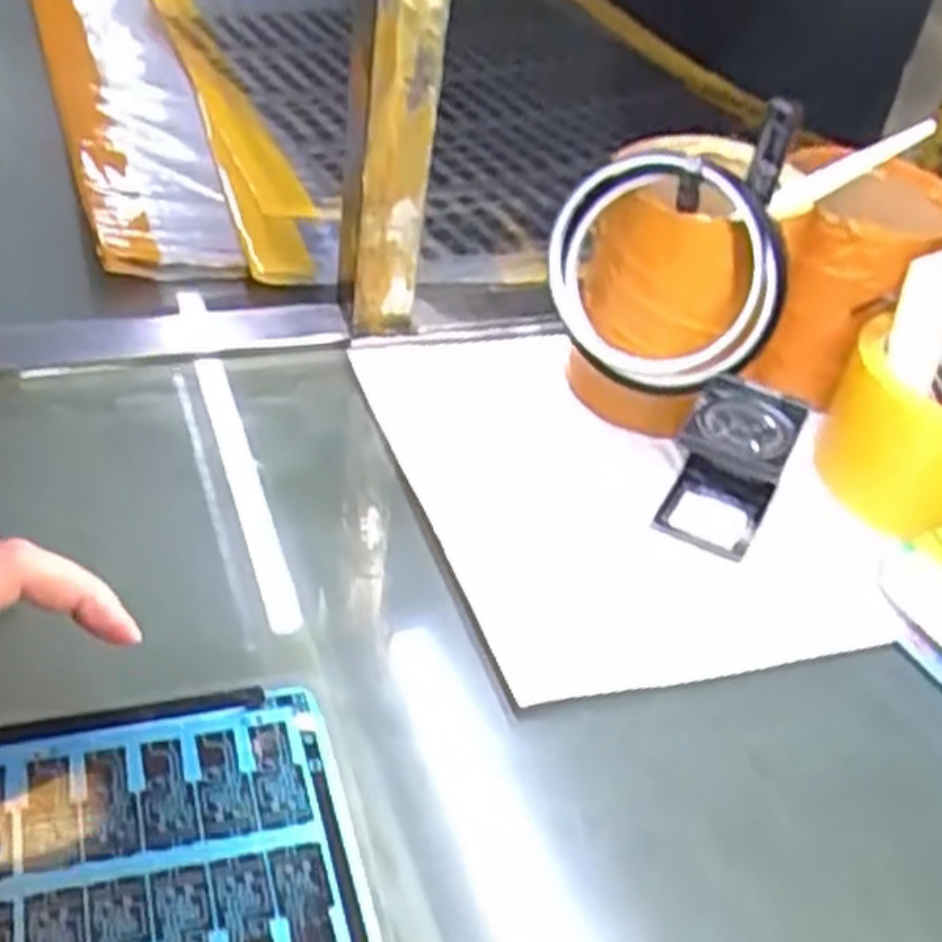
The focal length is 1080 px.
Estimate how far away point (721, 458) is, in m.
0.395
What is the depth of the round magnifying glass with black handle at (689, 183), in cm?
40.8
